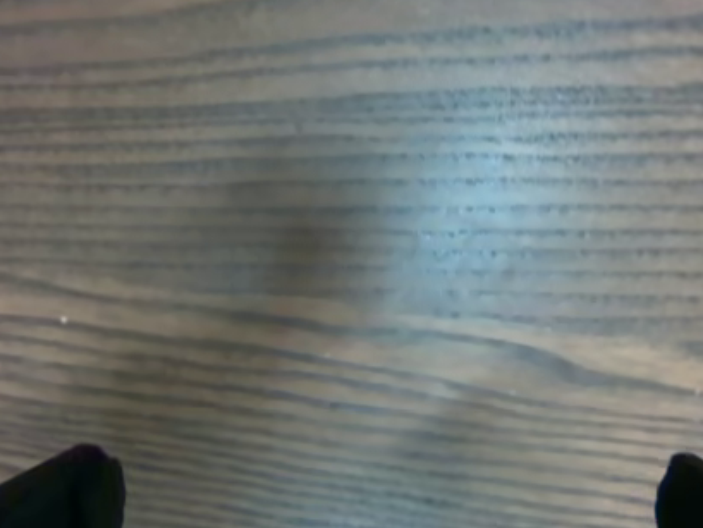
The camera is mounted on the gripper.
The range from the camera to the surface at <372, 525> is 164 mm.
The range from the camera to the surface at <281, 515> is 164 mm.
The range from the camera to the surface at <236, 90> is 164 mm.
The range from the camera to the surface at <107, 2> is 164 mm.
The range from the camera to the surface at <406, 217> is 164 mm.
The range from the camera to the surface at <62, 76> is 164 mm.
